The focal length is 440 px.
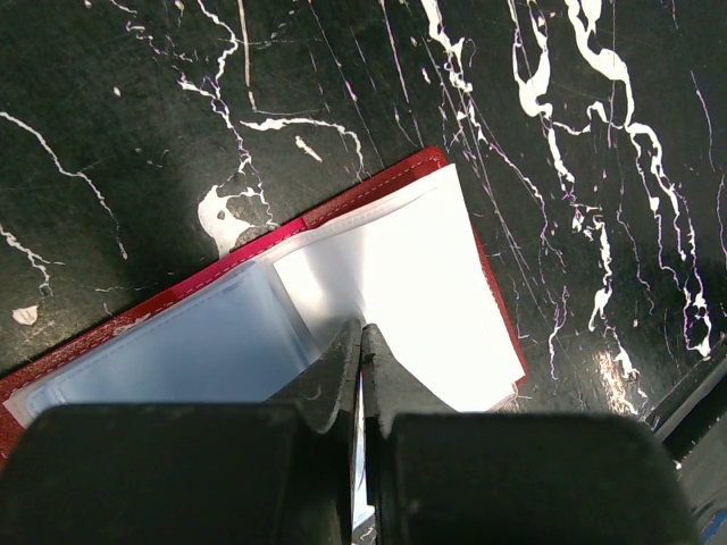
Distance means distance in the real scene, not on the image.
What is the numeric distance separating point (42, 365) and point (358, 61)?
129 mm

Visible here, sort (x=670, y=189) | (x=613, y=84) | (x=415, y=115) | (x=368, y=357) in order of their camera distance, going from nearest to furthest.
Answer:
1. (x=368, y=357)
2. (x=415, y=115)
3. (x=613, y=84)
4. (x=670, y=189)

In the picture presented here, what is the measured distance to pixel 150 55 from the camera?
0.120 m

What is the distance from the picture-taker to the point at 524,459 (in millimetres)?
32

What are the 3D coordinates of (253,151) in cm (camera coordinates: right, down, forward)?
(-3.4, -3.8, 13.5)

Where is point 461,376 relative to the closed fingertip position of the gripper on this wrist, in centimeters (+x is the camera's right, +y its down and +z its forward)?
(3.9, 2.0, 2.3)

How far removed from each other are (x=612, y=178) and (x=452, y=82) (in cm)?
9.5

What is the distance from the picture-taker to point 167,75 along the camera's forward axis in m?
0.122

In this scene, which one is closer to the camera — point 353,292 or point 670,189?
point 353,292

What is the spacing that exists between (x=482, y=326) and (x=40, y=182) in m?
0.151

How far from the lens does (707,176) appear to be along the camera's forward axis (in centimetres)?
23.2

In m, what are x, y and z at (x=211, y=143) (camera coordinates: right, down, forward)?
(-0.045, -0.039, 0.129)

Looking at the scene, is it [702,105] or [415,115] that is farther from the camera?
[702,105]

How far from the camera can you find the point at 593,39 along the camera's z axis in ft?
0.615

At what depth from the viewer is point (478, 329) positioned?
17.4 centimetres

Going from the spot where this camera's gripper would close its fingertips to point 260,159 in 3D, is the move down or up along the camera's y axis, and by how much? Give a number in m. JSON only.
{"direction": "up", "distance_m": 0.055}

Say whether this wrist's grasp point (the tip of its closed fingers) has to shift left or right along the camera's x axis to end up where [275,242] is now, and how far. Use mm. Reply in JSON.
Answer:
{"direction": "left", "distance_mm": 26}

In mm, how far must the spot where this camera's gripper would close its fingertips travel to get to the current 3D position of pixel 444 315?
36

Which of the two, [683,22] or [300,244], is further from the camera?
[683,22]

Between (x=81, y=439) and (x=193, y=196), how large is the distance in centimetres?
10.7

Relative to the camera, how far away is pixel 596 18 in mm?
187

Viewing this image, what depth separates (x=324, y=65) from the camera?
0.141 metres

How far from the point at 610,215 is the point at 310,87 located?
149mm

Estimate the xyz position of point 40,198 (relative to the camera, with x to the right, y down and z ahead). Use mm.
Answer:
(-84, -20, 113)

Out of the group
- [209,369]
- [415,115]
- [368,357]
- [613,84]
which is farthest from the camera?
[613,84]

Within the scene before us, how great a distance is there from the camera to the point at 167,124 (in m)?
0.124

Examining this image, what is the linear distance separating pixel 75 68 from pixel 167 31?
2.6 centimetres
